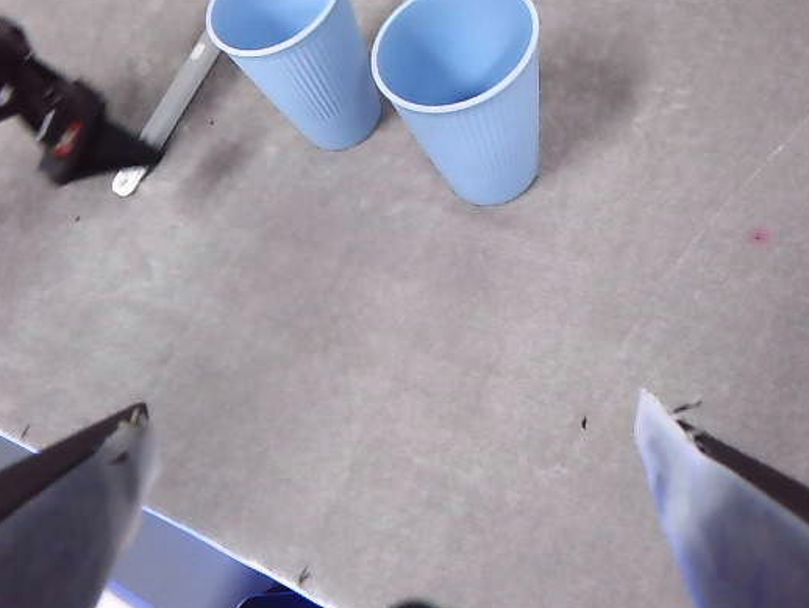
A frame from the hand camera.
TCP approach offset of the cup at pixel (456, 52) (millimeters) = 292
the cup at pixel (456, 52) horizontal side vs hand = right
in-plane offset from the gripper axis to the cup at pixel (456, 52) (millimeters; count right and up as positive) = [30, 53]
